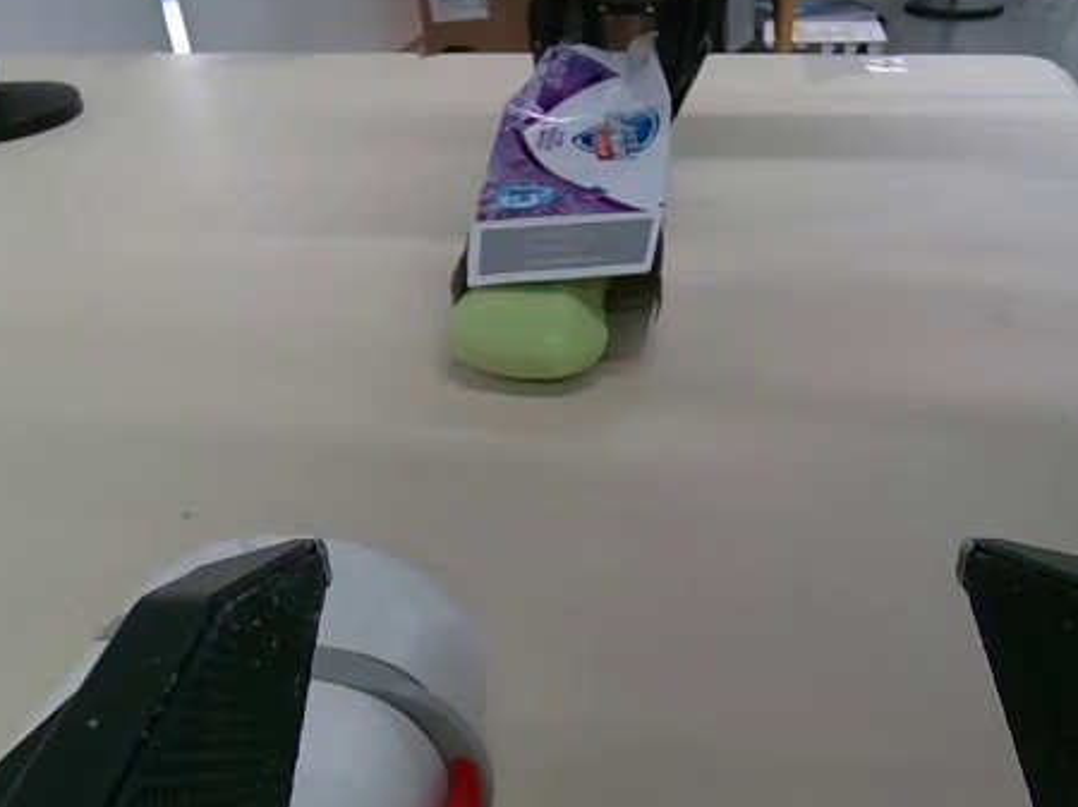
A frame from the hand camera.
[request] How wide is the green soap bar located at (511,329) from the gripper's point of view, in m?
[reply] 0.029 m.
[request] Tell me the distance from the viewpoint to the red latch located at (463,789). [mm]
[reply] 148 mm.
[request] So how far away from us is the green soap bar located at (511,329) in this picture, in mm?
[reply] 281 mm.
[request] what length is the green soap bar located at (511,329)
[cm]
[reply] 4.7 cm.
